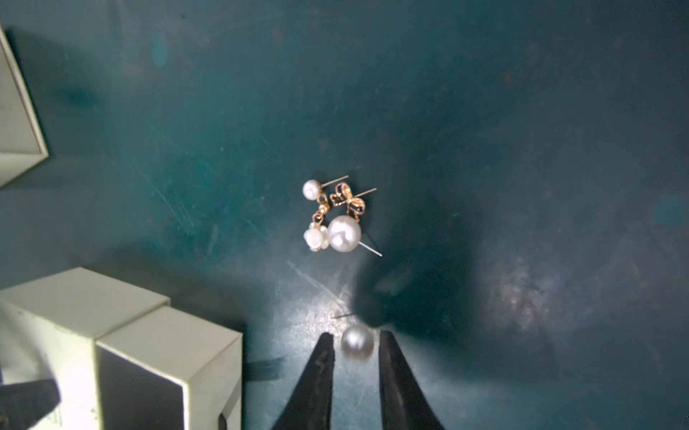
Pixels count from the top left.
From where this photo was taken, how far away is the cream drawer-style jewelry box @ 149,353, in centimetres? 10.6 centimetres
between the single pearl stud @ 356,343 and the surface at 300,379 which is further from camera the single pearl stud @ 356,343
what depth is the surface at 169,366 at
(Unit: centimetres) 10.1 centimetres
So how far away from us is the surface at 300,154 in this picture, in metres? 0.107 metres
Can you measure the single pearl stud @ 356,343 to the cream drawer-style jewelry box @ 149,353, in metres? 0.092 metres
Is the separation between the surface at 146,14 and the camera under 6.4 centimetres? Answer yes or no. no
